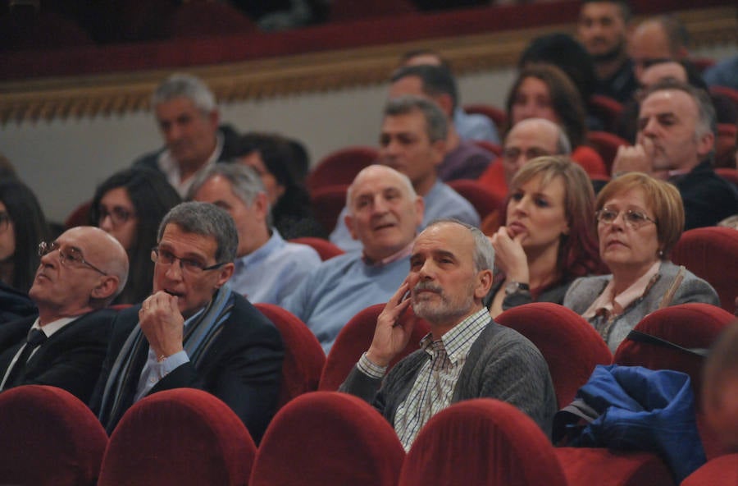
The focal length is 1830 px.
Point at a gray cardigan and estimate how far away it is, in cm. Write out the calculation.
Location: (477, 377)
Endpoints: (341, 385), (548, 373)
Apparent span = sqrt((548 - 341)^2 + (385 - 373)^2) = 207 px
Real span ≈ 43.9 cm
Distance from the camera = focal length * real span / apparent span = 1830 * 43.9 / 207 = 388.1 cm
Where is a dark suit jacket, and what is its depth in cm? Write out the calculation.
Location: (216, 370)
Endpoints: (103, 369), (280, 365)
Apparent span = sqrt((280 - 103)^2 + (369 - 365)^2) = 177 px
Real span ≈ 42.2 cm
Distance from the camera = focal length * real span / apparent span = 1830 * 42.2 / 177 = 436.3 cm
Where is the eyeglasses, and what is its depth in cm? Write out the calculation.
Location: (183, 262)
Endpoints: (151, 254), (219, 268)
Apparent span = sqrt((219 - 151)^2 + (268 - 254)^2) = 69 px
Real span ≈ 17.0 cm
Distance from the camera = focal length * real span / apparent span = 1830 * 17.0 / 69 = 450.9 cm
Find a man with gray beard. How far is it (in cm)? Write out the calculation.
Location: (450, 340)
Endpoints: (442, 220), (452, 402)
Apparent span = sqrt((452 - 442)^2 + (402 - 220)^2) = 182 px
Real span ≈ 40.5 cm
Distance from the camera = focal length * real span / apparent span = 1830 * 40.5 / 182 = 407.2 cm
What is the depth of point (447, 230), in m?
4.151
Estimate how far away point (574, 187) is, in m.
4.798
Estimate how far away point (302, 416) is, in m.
3.817
